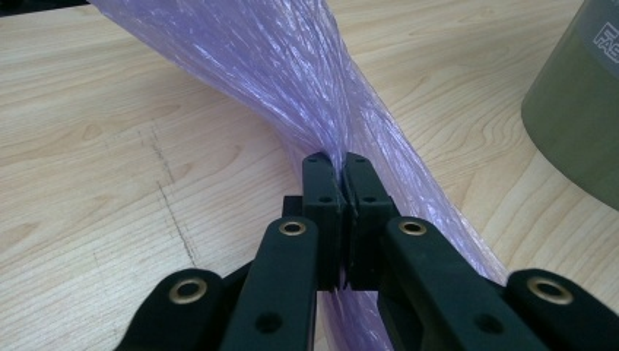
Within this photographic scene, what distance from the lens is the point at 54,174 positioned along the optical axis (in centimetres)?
18.3

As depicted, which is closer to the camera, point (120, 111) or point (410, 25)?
point (120, 111)

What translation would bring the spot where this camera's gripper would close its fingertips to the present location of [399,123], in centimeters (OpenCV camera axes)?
(5.7, -4.6, 12.3)

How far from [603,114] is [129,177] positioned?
28.0 centimetres

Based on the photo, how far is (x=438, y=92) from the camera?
10.46 inches

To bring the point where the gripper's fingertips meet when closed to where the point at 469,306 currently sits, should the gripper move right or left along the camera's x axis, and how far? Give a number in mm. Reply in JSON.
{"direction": "right", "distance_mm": 17}

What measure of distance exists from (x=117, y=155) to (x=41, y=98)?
8.5 cm

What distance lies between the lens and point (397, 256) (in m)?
0.069

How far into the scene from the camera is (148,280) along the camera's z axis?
15.1 centimetres

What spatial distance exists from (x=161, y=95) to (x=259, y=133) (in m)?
0.083

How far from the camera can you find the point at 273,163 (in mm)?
203

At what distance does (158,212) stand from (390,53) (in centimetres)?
24.5

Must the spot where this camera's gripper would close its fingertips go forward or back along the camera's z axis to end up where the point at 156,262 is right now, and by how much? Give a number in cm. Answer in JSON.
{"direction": "forward", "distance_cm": 4.3}

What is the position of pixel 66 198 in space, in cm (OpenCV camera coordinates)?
(-13.5, 1.2, 17.4)

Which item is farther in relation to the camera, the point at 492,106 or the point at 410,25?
the point at 410,25

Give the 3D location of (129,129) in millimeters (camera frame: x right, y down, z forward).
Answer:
(-120, -31, 210)

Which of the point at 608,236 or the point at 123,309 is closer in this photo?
the point at 123,309

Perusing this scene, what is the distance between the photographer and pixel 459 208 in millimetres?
192

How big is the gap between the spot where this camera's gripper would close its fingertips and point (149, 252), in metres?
0.106

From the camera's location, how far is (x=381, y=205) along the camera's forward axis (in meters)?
0.082

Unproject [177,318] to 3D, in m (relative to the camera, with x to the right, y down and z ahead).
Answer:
(-0.022, 0.024, 0.052)

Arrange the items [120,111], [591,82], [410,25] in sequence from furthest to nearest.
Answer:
[410,25] > [120,111] > [591,82]

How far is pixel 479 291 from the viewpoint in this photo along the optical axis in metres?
0.055

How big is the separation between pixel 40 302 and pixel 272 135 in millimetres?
149

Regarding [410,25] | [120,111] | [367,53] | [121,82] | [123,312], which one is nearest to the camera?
[123,312]

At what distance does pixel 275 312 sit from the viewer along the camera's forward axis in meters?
0.052

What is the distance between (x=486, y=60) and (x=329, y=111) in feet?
0.875
